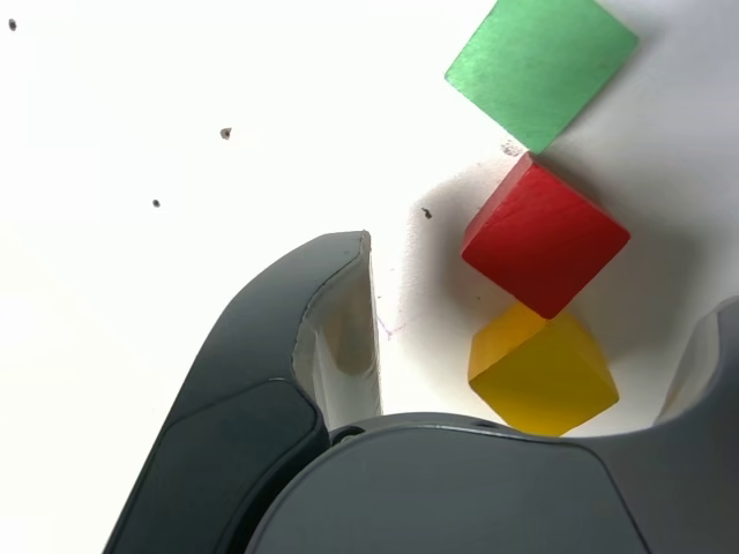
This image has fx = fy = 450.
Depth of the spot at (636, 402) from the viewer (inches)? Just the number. 7.9
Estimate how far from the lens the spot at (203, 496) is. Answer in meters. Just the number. 0.060
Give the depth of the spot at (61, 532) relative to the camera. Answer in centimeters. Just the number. 37.3
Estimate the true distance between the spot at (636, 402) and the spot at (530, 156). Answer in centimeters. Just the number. 12.3
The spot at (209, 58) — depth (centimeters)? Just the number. 20.0
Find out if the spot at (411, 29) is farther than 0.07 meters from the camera yes
